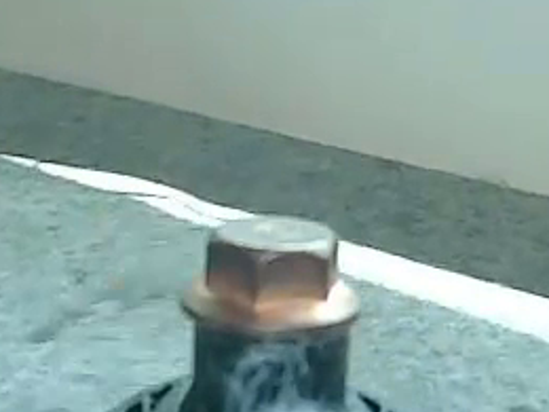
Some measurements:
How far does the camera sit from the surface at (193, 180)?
Approximately 520 millimetres.
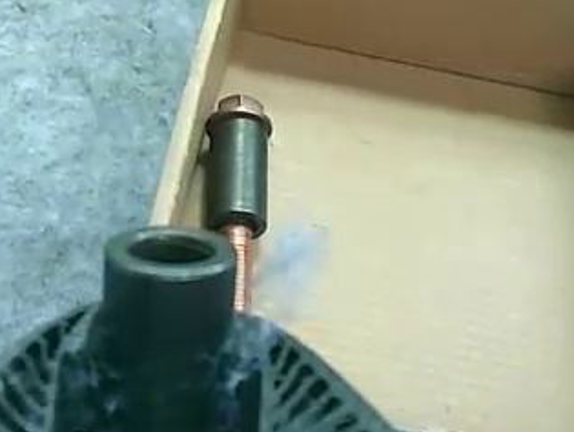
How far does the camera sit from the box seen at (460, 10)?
Approximately 275 millimetres.
